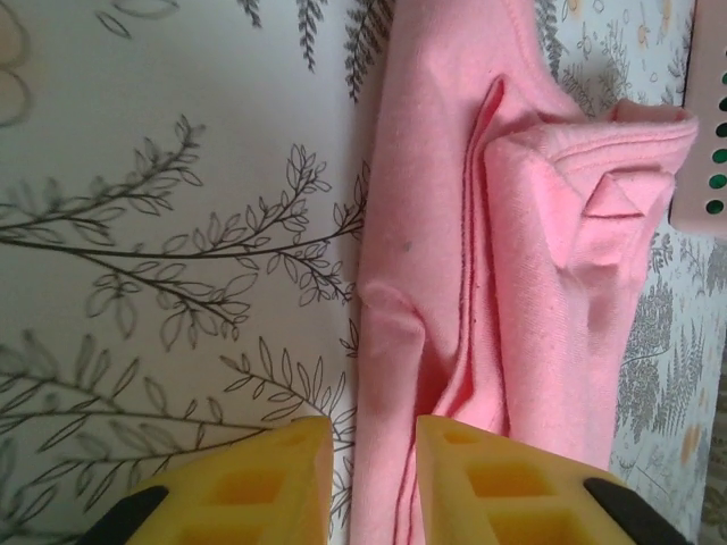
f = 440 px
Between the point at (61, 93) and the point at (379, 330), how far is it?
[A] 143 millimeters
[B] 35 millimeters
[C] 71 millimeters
[C]
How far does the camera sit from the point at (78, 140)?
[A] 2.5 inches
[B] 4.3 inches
[A]
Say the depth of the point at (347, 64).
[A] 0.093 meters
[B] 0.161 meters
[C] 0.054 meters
[A]
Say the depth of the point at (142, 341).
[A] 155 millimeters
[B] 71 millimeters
[B]
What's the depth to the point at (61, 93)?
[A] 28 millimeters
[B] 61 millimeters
[B]
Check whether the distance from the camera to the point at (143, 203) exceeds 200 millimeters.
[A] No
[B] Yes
[A]
